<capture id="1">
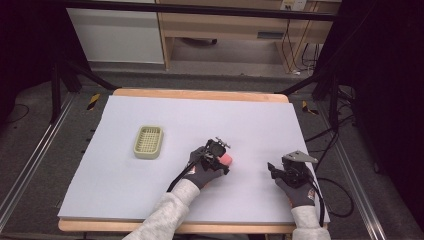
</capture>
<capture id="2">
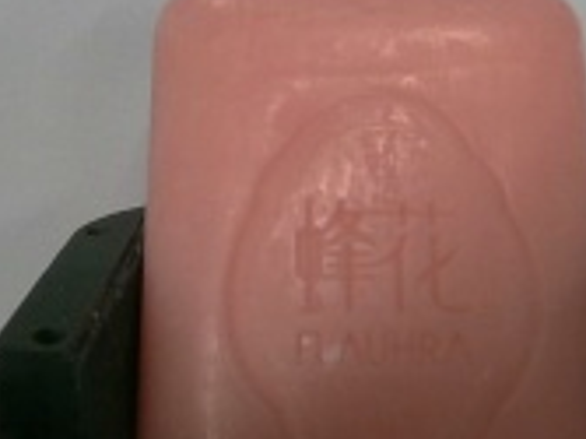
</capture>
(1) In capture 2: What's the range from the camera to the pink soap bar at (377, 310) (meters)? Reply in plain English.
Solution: Judging by eye, the pink soap bar at (377, 310) is 0.073 meters from the camera.
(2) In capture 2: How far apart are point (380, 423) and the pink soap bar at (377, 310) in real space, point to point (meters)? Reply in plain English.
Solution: As the crow flies, point (380, 423) to the pink soap bar at (377, 310) is 0.011 meters.
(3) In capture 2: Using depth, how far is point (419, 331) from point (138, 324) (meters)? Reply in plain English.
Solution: A string stretched from point (419, 331) to point (138, 324) would measure 0.029 meters.
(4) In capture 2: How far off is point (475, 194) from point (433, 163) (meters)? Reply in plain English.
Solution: The distance from point (433, 163) to point (475, 194) is 0.005 meters.
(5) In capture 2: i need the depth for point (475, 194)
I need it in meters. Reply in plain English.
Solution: Point (475, 194) is at a depth of 0.075 meters.
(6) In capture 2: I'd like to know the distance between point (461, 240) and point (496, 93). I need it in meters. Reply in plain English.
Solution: The straight-line distance between point (461, 240) and point (496, 93) is 0.016 meters.
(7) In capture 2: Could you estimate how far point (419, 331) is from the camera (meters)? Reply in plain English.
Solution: From the lens, point (419, 331) is about 0.073 meters away.
